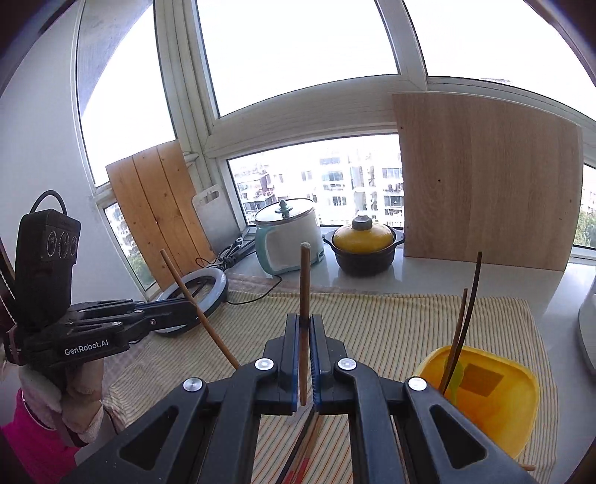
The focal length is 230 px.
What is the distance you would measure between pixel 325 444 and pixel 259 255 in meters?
0.433

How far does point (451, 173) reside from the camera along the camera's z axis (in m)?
0.405

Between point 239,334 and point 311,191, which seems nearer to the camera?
point 239,334

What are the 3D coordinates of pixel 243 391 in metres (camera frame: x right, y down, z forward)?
(-0.018, 0.043, 0.063)

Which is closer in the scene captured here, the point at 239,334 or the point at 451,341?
the point at 451,341

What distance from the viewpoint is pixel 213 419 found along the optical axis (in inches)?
2.37

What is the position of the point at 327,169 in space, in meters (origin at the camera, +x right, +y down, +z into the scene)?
(0.083, -0.263, 0.643)

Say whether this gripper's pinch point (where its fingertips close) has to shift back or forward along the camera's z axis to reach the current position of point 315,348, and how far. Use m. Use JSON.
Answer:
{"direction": "back", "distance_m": 0.038}

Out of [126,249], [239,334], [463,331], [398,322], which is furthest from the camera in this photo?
[126,249]

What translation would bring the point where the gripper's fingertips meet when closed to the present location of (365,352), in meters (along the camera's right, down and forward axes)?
(0.110, 0.123, 0.225)

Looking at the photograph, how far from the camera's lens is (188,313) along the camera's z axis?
0.161m

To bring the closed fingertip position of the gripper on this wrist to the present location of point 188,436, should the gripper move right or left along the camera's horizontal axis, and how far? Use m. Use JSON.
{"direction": "left", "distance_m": 0.032}

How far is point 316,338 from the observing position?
0.318ft

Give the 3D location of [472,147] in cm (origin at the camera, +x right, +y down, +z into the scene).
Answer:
(37.7, -24.3, 34.9)

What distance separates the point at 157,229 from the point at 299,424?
59.8 cm

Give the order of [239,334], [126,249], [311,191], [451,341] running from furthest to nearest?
[311,191]
[126,249]
[239,334]
[451,341]

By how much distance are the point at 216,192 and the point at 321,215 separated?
373 mm

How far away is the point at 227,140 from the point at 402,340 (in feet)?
2.382

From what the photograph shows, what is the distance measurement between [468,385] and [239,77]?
87.8 centimetres

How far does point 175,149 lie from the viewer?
22.64 inches

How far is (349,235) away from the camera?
1.706 ft

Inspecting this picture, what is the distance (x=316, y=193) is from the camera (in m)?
0.702

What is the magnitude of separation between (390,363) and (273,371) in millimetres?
319

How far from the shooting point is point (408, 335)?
35.7 cm

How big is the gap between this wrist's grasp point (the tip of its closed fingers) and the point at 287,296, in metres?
0.395

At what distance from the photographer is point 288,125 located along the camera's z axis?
54.8 centimetres

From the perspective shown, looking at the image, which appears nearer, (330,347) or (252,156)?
(330,347)
